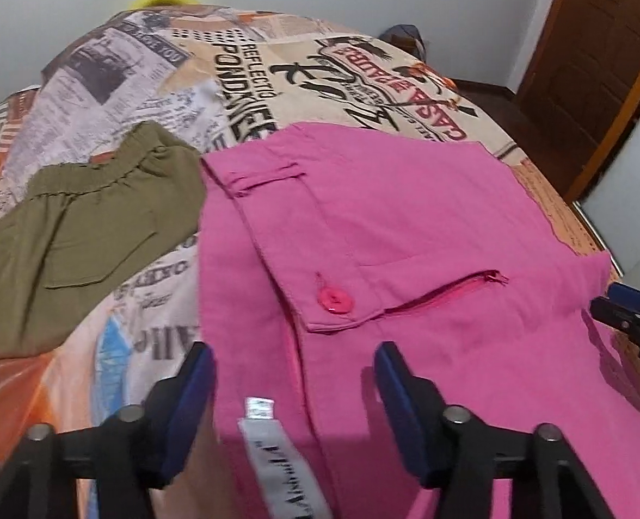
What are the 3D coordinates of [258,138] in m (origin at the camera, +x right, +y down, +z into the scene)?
(-0.050, -0.101, 0.261)

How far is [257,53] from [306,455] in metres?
0.514

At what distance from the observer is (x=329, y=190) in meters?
0.198

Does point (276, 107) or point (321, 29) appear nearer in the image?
point (276, 107)

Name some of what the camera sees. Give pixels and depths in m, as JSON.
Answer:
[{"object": "pink button", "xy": [334, 301], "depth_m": 0.150}, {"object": "newspaper-print bedspread", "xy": [239, 72], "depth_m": 0.407}, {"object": "white label", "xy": [288, 485], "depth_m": 0.096}]

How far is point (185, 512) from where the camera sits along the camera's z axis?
0.097 metres

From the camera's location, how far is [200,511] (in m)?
0.098

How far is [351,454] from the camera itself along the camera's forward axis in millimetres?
109

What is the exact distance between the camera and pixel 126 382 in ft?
0.435

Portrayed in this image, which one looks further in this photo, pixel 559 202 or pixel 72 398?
pixel 559 202

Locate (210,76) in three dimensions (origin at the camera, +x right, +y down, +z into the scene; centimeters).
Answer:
(-14.0, -24.4, 37.7)

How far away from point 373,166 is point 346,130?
58 mm

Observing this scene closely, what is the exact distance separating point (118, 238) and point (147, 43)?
0.342m

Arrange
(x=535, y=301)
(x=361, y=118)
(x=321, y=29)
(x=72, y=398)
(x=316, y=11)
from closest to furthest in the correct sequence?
(x=72, y=398)
(x=535, y=301)
(x=361, y=118)
(x=321, y=29)
(x=316, y=11)

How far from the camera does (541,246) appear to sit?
249mm

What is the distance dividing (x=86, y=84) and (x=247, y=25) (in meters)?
0.284

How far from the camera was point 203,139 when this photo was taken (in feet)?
1.011

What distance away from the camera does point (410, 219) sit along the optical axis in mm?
201
